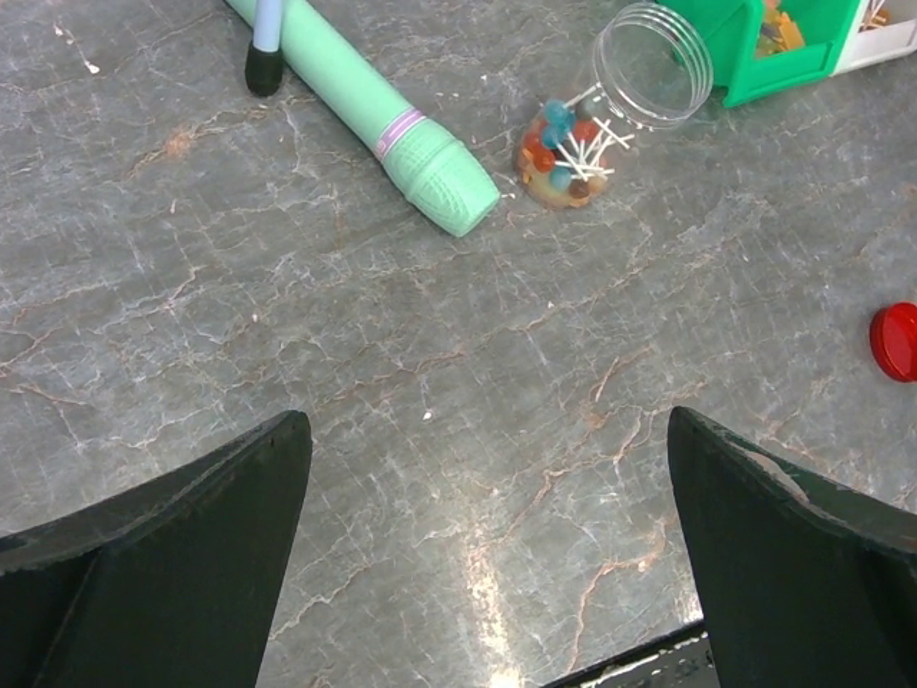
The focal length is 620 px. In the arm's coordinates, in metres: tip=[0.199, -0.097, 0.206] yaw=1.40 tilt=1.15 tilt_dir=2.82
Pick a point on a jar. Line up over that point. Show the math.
Jar: at (638, 86)
Going straight down, the gripper lands at: (366, 466)
Gap right in the picture ≈ 0.111 m
Gap up in the picture ≈ 0.184 m
Picture right, in the arm's axes = (cos(yaw), sin(yaw)) = (cos(1.40), sin(1.40)) = (0.170, 0.985)
Picture up, in the arm's axes = (-sin(yaw), cos(yaw)) = (-0.985, 0.170)
Move = gap right · picture right + gap up · picture up = 0.111 · (0.170, 0.985) + 0.184 · (-0.985, 0.170) = (-0.162, 0.141) m
New position = tip + move = (0.199, -0.097) + (-0.162, 0.141) = (0.037, 0.044) m
Distance to move = √((-0.162)² + 0.141²) = 0.215 m
Lined up before the move (within 0.02 m)? 0.215 ≥ 0.02, so no
